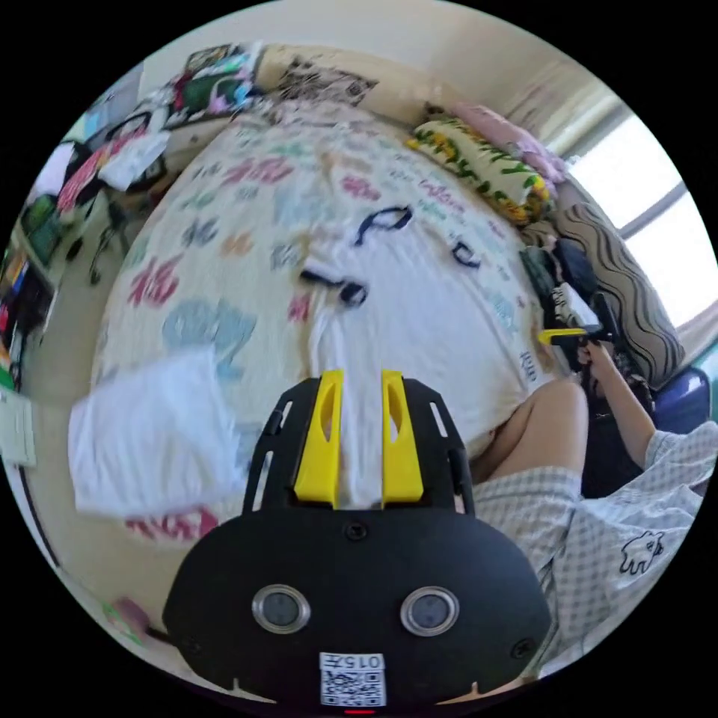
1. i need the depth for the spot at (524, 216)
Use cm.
It's roughly 84.6 centimetres from the lens.
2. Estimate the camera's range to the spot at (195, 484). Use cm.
17.8 centimetres or so.
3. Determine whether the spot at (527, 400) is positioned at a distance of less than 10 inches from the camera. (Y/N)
N.
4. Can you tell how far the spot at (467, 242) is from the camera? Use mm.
Close to 576 millimetres.
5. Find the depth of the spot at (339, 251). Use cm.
Depth: 39.3 centimetres.
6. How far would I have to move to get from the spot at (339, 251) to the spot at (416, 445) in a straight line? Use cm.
That's roughly 42.0 centimetres.
